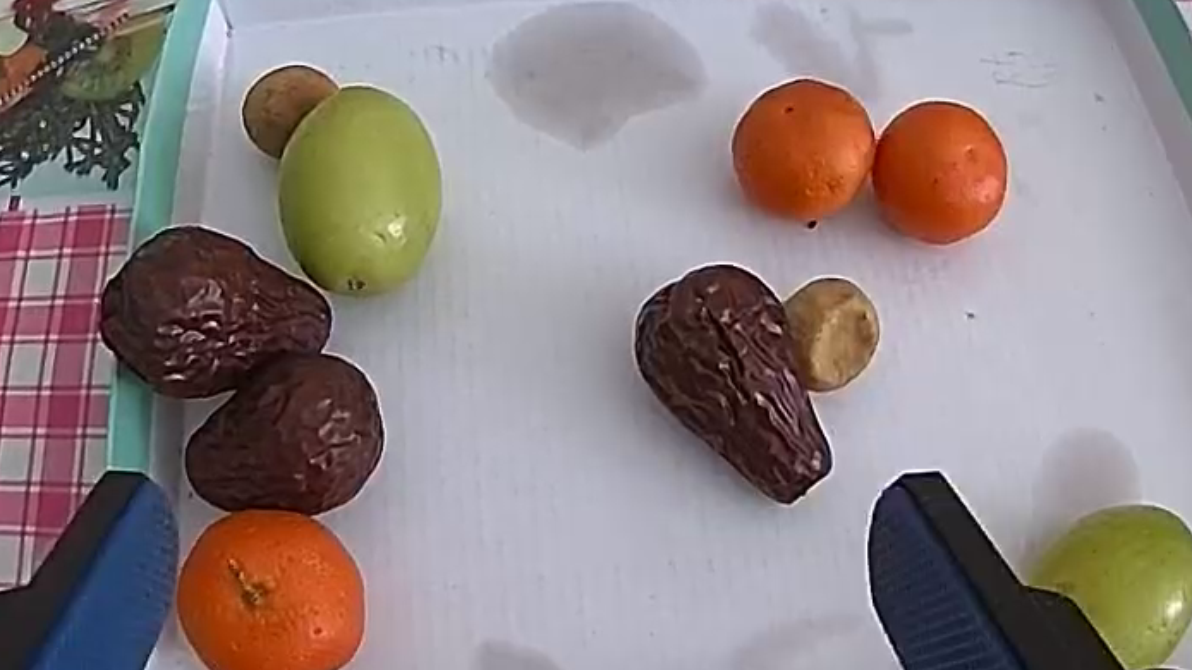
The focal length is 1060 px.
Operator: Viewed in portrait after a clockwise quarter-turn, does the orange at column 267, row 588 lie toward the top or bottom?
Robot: Top
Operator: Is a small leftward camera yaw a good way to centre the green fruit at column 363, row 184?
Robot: Yes
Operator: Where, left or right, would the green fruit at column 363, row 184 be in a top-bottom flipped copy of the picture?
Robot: Left
